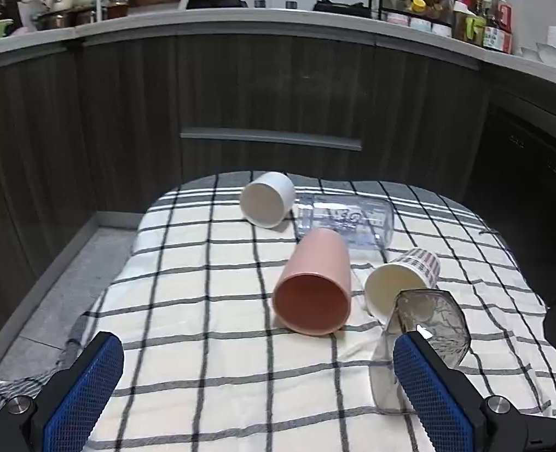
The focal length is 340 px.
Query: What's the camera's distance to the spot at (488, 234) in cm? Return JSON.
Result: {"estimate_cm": 51.5}
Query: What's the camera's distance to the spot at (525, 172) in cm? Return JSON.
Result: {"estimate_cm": 71.7}
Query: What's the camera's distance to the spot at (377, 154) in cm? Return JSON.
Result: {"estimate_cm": 106.6}
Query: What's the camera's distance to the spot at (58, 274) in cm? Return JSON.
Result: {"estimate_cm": 99.0}
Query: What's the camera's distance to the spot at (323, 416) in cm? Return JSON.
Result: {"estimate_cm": 24.3}
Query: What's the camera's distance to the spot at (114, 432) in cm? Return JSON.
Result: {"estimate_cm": 20.6}
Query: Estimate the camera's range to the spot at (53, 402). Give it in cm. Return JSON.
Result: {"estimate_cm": 6.1}
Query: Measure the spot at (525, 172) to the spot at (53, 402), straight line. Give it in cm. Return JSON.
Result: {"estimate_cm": 99.6}
